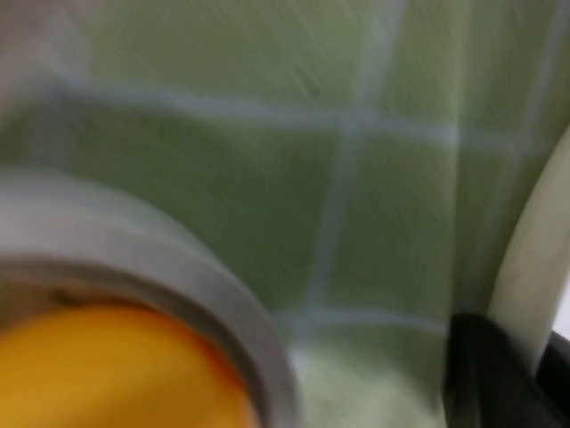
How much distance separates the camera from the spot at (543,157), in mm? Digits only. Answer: 106
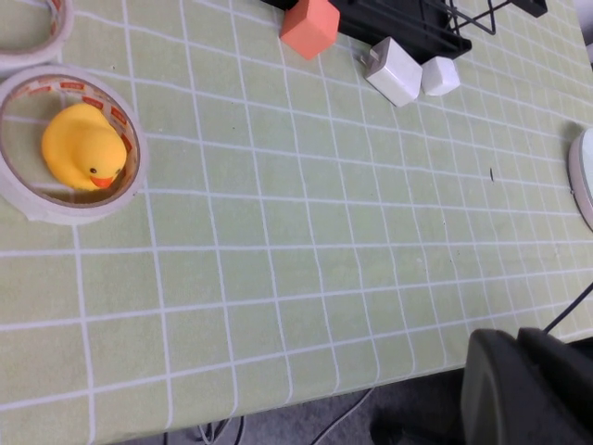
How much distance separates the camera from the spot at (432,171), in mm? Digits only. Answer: 609
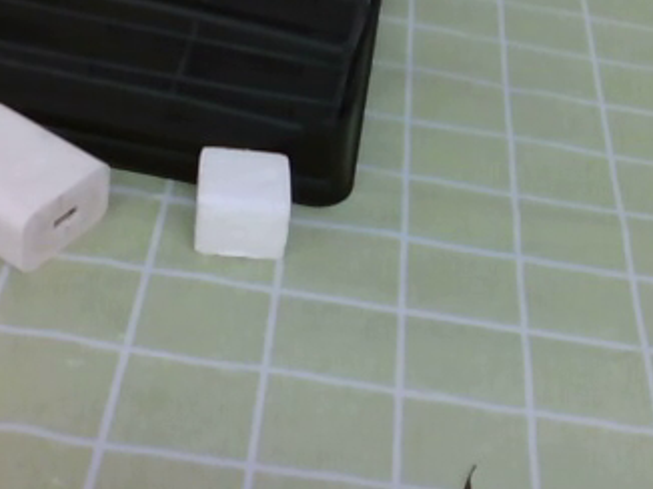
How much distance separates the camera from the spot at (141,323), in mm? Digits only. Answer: 453
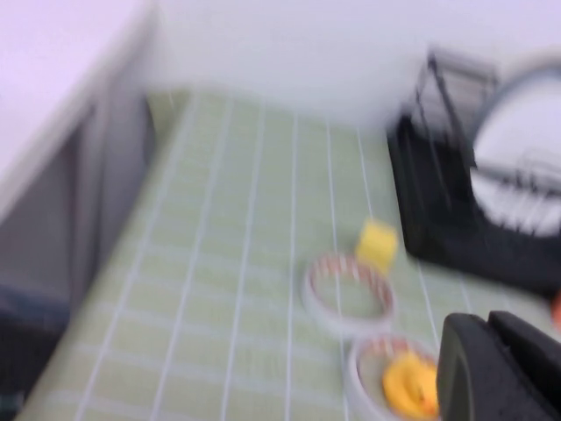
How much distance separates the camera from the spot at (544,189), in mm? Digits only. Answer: 660
